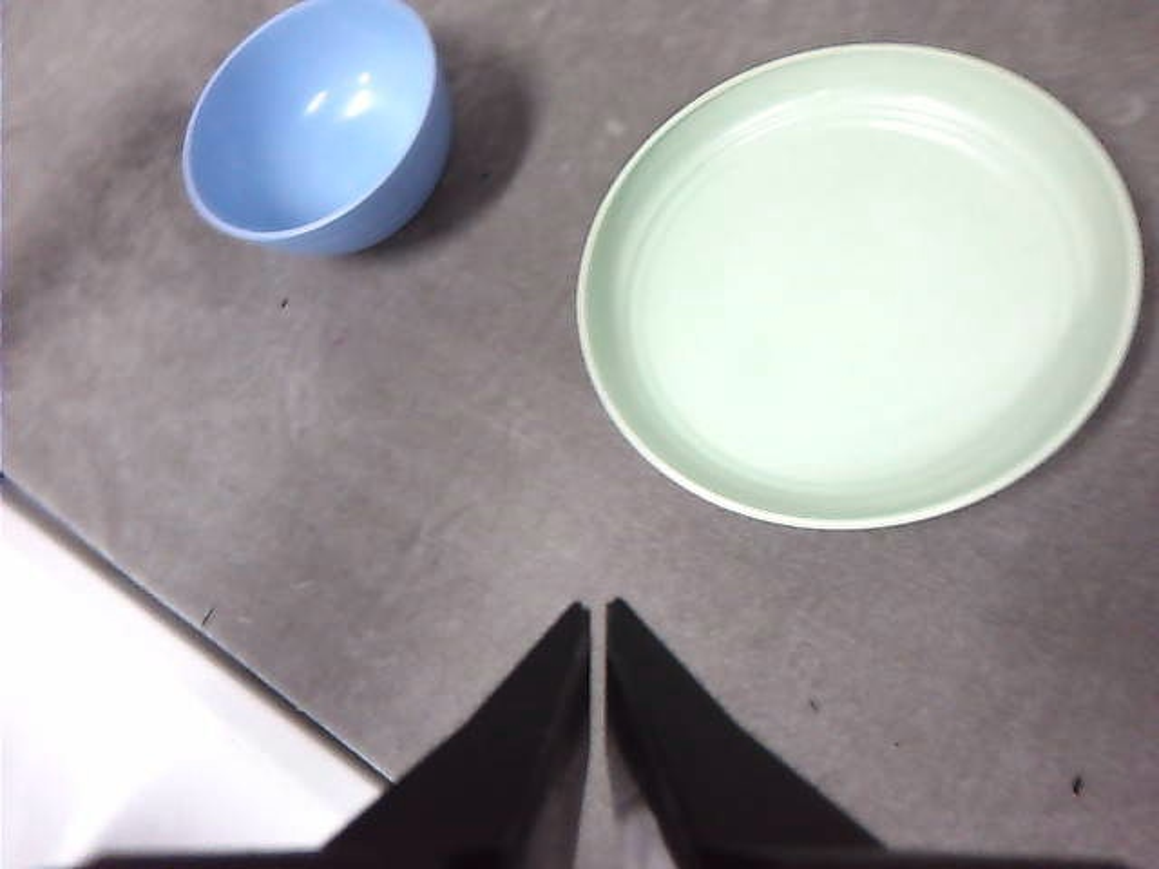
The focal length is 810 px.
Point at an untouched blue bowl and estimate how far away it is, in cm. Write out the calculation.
Location: (319, 127)
Opposite edges: (189, 126), (450, 126)
Apparent span = 450 - 189 = 261 px
True span ≈ 13.0 cm
Depth = focal length * true span / apparent span = 810 * 13.0 / 261 = 40.3 cm
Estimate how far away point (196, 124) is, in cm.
39.4
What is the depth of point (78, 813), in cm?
35.6
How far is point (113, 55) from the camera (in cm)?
52.6
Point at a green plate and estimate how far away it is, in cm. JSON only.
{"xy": [862, 270], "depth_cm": 32.8}
